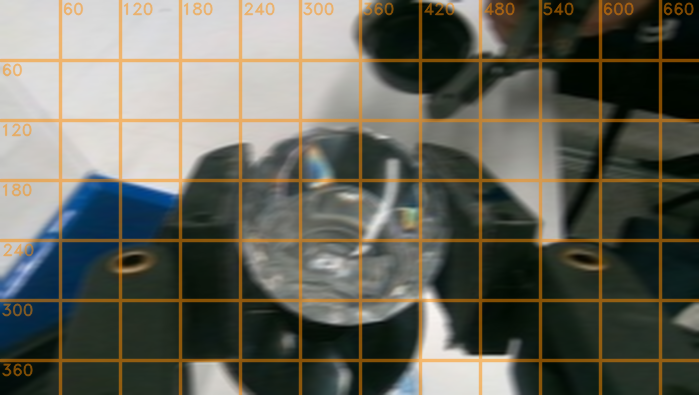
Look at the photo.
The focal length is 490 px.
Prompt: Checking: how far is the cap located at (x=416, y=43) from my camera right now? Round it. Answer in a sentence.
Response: From where the picture was taken, the cap located at (x=416, y=43) is about 26 cm away.

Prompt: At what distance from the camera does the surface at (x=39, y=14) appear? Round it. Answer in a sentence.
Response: From the viewpoint of this photo, the surface at (x=39, y=14) is 40 cm away.

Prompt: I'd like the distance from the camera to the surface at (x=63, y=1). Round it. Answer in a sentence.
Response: Looking through the camera, the surface at (x=63, y=1) is about 42 cm away.

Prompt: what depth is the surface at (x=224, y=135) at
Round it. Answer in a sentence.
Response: The surface at (x=224, y=135) is at a depth of 32 cm.

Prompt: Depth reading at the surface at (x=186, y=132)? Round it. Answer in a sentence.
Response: From the lens, the surface at (x=186, y=132) is about 32 cm away.

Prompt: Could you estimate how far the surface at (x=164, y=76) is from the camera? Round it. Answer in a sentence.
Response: From where the picture was taken, the surface at (x=164, y=76) is about 36 cm away.

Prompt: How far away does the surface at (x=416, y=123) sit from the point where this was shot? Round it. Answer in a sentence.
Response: Measured from the camera, the surface at (x=416, y=123) is 34 cm away.

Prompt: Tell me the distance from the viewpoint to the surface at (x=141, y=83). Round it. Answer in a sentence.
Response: The distance between the lens and the surface at (x=141, y=83) is 35 cm.

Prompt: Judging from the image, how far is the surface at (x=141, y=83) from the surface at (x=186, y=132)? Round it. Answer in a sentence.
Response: The real-world distance between the surface at (x=141, y=83) and the surface at (x=186, y=132) is approximately 7 cm.

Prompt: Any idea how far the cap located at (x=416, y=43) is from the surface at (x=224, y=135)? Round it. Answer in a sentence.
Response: The estimated distance from the surface at (x=224, y=135) to the cap located at (x=416, y=43) is 14 cm.

